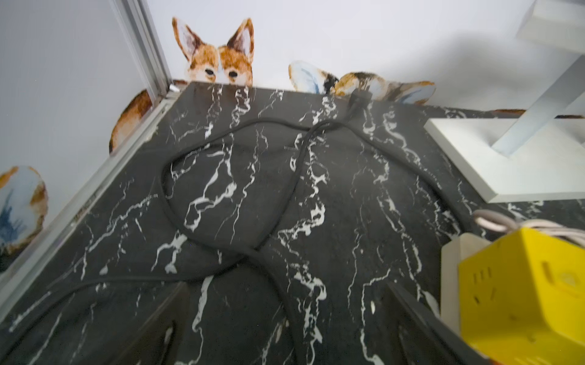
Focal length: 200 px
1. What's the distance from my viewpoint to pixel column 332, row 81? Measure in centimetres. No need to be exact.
Close to 40 cm.
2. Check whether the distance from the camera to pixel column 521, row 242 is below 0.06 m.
No
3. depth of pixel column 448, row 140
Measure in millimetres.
It's 301 mm away.
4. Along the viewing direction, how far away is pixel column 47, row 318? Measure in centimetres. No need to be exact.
About 16 cm.
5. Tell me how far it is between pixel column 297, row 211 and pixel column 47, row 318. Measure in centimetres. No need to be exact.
roughly 22 cm
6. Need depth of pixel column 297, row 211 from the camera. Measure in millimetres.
The camera is 229 mm from pixel column 297, row 211.
